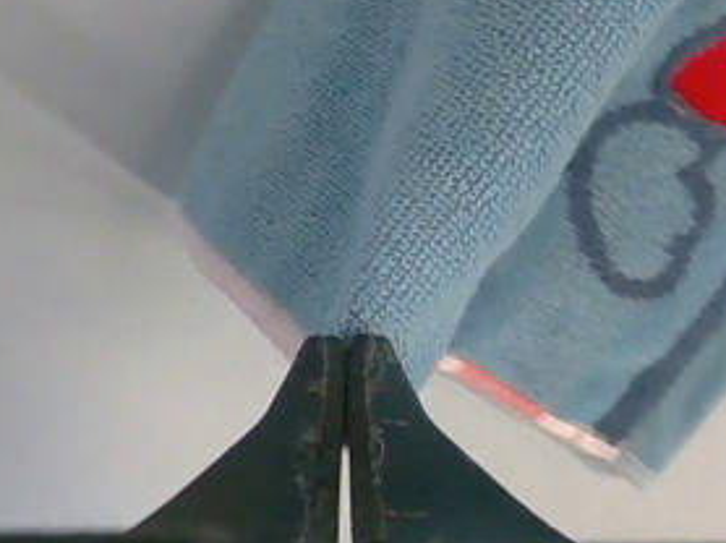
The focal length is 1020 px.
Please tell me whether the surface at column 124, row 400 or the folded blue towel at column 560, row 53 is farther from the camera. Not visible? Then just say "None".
surface at column 124, row 400

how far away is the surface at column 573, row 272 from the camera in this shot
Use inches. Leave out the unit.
9.3

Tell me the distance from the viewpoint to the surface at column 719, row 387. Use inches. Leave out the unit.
10.5

